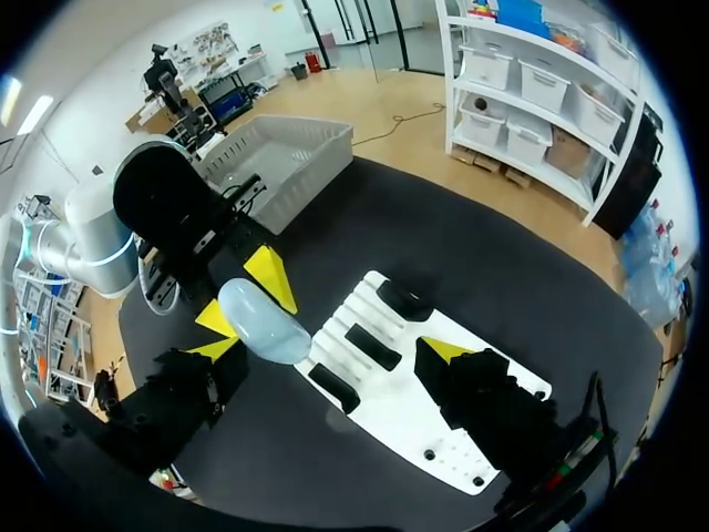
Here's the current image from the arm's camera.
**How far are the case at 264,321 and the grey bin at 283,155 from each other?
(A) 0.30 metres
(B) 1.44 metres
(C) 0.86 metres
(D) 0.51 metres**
(D) 0.51 metres

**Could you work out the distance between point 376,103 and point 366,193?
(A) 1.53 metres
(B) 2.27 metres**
(B) 2.27 metres

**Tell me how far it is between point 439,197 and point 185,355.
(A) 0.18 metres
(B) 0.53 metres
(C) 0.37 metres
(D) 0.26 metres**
(C) 0.37 metres

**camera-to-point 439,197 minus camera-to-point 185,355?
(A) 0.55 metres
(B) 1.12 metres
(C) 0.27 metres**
(C) 0.27 metres

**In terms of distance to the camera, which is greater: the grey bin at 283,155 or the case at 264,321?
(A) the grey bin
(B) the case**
(A) the grey bin

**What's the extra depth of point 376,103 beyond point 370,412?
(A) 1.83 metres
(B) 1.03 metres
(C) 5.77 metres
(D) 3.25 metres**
(A) 1.83 metres

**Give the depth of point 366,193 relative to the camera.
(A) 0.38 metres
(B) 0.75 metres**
(A) 0.38 metres

